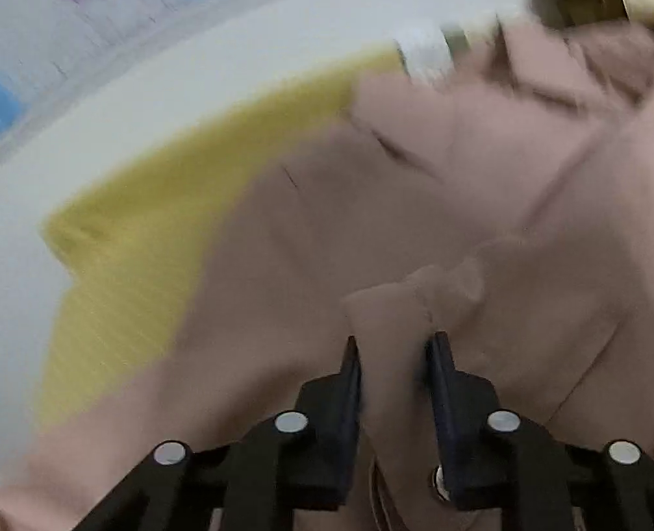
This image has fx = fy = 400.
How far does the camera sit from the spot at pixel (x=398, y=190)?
approx. 22.2 cm
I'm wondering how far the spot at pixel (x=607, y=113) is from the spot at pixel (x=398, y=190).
approx. 17.4 cm
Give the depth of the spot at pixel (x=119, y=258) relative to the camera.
approx. 34.6 cm
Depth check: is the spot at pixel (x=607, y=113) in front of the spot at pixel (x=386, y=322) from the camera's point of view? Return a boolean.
false
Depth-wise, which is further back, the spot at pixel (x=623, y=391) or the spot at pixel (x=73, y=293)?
the spot at pixel (x=73, y=293)
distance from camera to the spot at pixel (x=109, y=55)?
approx. 28.5 cm
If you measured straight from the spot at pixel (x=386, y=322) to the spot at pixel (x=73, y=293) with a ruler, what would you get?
approx. 35.1 cm
